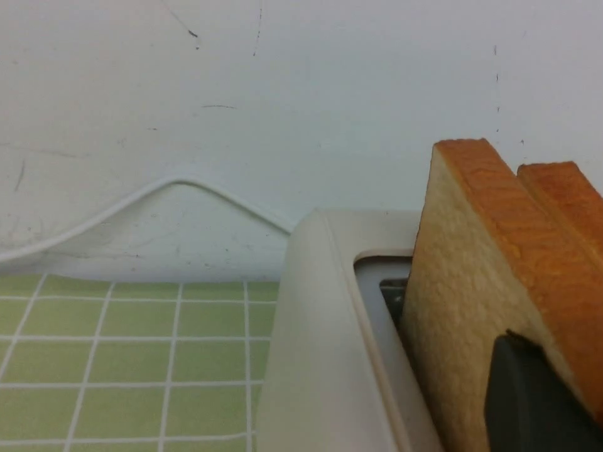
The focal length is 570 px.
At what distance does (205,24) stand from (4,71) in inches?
4.92

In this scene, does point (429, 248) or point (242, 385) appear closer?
point (429, 248)

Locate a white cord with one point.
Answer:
[135,195]

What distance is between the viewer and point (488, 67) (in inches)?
15.25

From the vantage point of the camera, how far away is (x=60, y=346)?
0.373 metres

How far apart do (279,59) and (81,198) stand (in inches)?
6.65

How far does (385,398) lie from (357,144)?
0.920 ft

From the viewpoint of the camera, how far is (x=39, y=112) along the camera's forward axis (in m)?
0.373

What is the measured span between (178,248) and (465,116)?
23.4 cm

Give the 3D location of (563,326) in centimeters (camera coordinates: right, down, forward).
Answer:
(4.4, 1.7, 9.4)

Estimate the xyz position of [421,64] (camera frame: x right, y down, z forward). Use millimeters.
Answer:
(81, -109, 381)

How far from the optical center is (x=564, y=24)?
37.7 cm

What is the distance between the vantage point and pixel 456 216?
132 mm

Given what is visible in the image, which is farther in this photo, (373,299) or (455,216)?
(373,299)

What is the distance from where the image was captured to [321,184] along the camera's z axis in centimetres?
42.0

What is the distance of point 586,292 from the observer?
0.099 m

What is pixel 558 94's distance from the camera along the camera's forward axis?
1.324ft

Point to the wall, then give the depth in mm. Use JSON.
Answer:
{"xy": [149, 88], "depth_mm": 371}

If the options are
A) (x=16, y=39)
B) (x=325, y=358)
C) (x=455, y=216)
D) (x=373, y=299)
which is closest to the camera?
(x=455, y=216)
